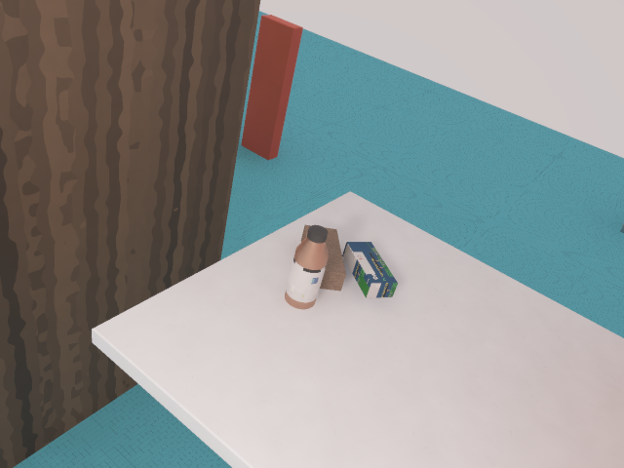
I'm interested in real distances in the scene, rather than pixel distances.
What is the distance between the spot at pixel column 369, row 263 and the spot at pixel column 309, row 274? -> 17 centimeters.
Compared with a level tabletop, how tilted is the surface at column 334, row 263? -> 0 deg.
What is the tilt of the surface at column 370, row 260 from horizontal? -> 0 deg.
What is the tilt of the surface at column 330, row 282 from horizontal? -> 90 deg.
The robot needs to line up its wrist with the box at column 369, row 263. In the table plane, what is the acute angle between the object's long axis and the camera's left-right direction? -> 72 deg.
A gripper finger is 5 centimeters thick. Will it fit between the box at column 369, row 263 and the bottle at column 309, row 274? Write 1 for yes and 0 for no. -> 1
